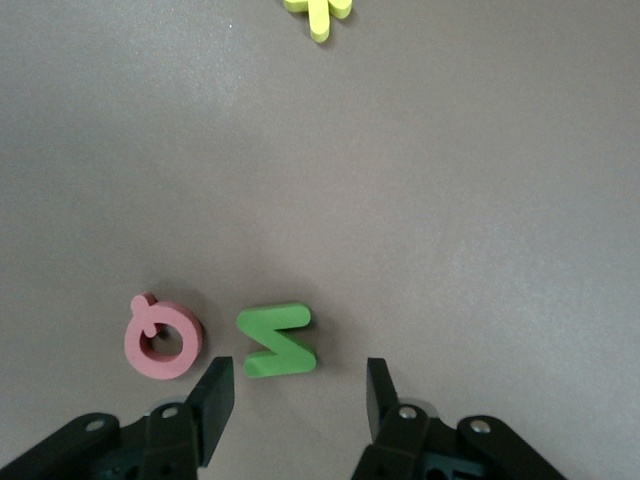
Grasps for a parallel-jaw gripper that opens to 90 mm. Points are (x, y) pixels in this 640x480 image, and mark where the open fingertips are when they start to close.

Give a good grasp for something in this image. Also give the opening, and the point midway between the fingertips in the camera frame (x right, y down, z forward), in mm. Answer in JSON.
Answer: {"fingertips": [[116, 281], [206, 385]], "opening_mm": 60, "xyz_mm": [-72, 40, 171]}

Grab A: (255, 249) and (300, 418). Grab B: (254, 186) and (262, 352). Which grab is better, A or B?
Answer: A

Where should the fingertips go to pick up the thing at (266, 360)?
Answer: [[274, 280], [275, 393]]

